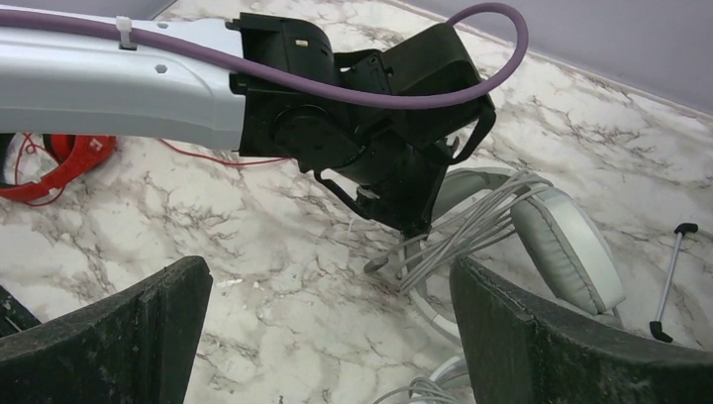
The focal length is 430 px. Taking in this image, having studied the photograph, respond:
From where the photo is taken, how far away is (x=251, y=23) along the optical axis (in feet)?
0.831

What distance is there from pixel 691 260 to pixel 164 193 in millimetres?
657

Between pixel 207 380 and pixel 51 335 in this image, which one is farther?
pixel 207 380

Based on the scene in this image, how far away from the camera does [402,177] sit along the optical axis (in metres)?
0.353

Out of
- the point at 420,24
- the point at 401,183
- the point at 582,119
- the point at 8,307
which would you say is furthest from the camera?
the point at 420,24

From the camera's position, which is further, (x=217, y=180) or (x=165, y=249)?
(x=217, y=180)

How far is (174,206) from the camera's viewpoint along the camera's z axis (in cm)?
56.2

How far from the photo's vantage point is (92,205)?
0.567m

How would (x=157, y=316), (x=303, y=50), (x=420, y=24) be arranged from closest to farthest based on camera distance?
(x=157, y=316) < (x=303, y=50) < (x=420, y=24)

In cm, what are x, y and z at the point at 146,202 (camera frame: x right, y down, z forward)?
(-28.3, 0.1, 56.7)

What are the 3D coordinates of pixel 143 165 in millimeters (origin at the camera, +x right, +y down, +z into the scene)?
(-303, -51, 598)

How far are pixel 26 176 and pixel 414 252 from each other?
0.561 meters

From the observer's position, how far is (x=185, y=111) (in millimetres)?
233

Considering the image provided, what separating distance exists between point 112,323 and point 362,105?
0.704 ft

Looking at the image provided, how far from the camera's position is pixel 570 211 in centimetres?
35.2

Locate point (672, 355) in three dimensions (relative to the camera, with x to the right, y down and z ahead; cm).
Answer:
(4.7, 2.3, 6.4)

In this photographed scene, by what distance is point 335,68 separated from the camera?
271 mm

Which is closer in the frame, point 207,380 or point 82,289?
point 207,380

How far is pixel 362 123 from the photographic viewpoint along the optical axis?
0.278 meters

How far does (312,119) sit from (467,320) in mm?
159

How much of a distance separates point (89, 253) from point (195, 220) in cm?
13.9

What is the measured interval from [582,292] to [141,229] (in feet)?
1.651

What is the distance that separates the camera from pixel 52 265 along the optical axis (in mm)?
524
